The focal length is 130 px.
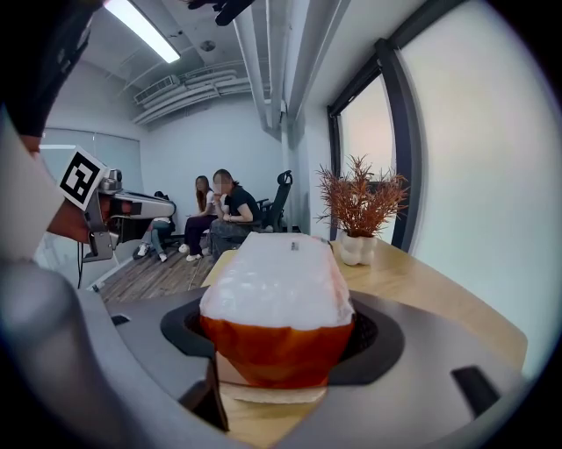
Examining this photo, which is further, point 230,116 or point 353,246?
point 230,116

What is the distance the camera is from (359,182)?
0.254 m

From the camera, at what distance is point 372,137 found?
726mm

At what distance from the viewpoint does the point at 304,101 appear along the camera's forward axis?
1.107 m

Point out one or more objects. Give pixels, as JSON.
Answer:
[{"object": "pack", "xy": [276, 298]}]

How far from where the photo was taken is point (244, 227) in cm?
134.8

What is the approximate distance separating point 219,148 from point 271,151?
3.237 ft

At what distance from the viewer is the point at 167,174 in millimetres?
2185

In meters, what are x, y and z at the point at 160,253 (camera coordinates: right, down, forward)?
(-2.000, 0.499, 1.744)

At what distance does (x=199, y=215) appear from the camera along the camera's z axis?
71.88 inches

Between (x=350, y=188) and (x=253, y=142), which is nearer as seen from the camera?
(x=350, y=188)

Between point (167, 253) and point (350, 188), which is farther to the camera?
point (167, 253)

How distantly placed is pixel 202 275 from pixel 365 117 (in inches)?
90.14

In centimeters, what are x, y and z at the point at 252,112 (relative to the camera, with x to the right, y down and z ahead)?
(-50.9, -208.3, 203.1)

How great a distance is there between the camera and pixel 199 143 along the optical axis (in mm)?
2106

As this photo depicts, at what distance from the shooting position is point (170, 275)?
4.599 ft

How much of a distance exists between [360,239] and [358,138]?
105.9 cm

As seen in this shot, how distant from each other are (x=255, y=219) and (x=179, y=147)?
2.429 meters
